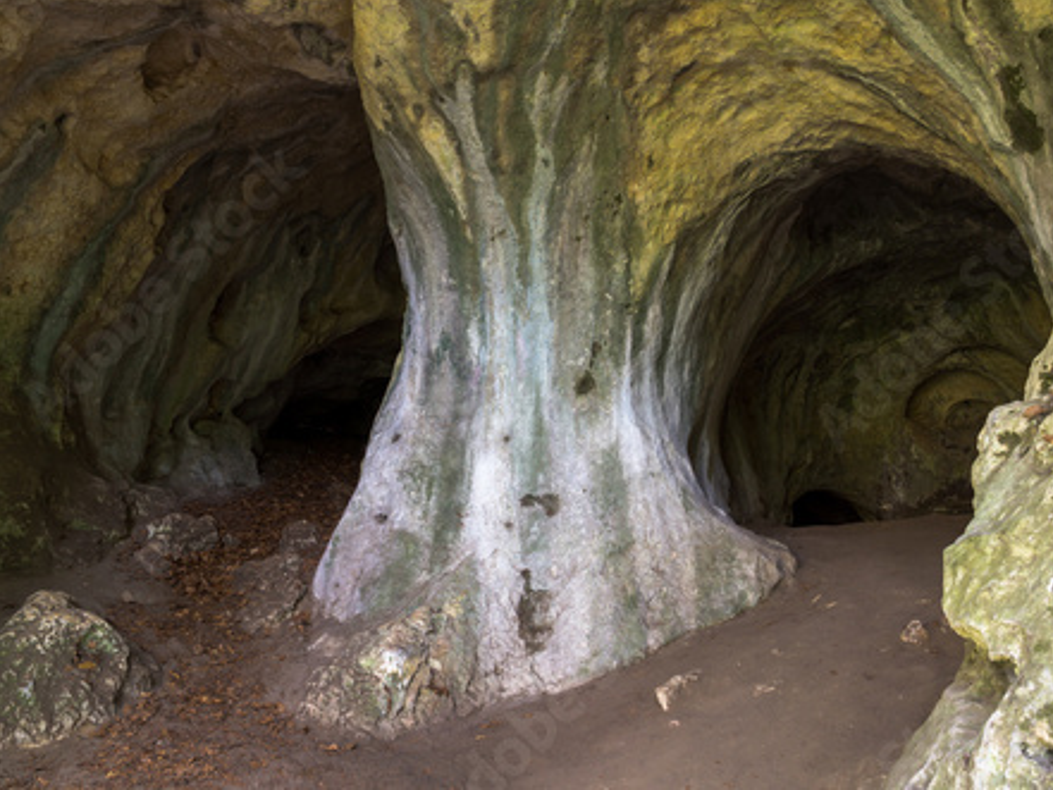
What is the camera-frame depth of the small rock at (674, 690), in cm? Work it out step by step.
Edge pixels: (696, 671), (661, 710)
Actual span parallel to the image plane ≈ 33.9 cm
Span in pixels = √((696 − 661)² + (710 − 671)²) = 52 px
Focal length ≈ 1000 px
Distance = focal length × actual span / span in pixels = 1000 × 33.9 / 52 = 651.9 cm
